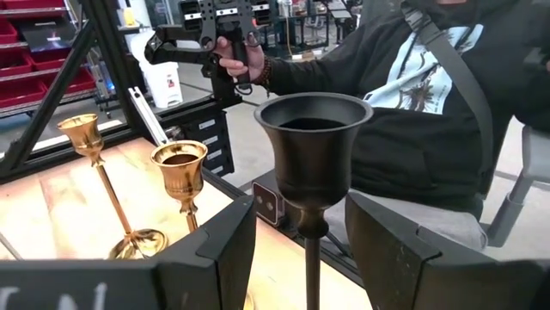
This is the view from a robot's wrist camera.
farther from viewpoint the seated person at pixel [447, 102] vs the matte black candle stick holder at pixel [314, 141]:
seated person
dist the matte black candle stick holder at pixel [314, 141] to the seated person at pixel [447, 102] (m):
0.60
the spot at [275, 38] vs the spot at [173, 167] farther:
spot at [275, 38]
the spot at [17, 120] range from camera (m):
3.32
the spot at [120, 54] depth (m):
0.54
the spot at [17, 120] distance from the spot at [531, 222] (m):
4.82
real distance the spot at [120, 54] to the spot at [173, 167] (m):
0.50
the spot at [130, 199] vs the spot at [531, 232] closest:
spot at [130, 199]
